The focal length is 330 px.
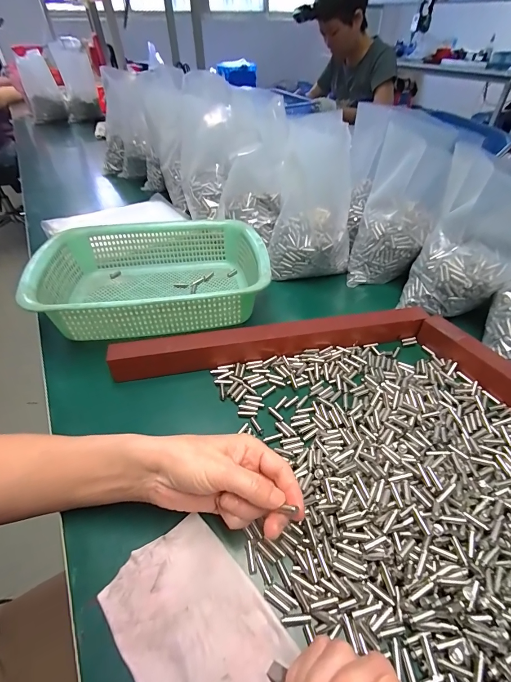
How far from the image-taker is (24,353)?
1.923 meters

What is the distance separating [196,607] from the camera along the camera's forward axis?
0.236 metres

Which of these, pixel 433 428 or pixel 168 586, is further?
pixel 433 428

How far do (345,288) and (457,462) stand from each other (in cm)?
33.5

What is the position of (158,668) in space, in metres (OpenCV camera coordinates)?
(-0.061, 0.208, 0.213)

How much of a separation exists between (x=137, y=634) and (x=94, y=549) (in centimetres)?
7.0

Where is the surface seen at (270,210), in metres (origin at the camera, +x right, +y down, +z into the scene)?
(0.028, -0.229, 0.574)

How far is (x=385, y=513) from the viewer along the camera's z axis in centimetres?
26.5

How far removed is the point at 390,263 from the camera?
511mm

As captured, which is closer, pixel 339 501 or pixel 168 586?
pixel 168 586

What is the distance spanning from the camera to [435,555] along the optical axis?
250mm

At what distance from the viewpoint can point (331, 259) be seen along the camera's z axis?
51.6 cm

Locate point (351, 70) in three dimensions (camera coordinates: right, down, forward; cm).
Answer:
(40.0, -111.6, 133.8)

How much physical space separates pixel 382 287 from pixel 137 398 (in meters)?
0.422

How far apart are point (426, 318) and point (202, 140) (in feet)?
1.819

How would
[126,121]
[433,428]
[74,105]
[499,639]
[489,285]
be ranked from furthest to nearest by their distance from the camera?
[74,105] > [126,121] > [489,285] > [433,428] > [499,639]

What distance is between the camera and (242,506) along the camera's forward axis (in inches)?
9.77

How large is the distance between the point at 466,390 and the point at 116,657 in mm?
392

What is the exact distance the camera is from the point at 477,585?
22.8 cm

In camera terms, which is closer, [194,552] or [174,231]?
[194,552]

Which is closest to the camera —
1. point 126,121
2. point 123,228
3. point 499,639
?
point 499,639

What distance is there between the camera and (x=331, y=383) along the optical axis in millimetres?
388

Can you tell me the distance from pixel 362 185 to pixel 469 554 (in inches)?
20.80
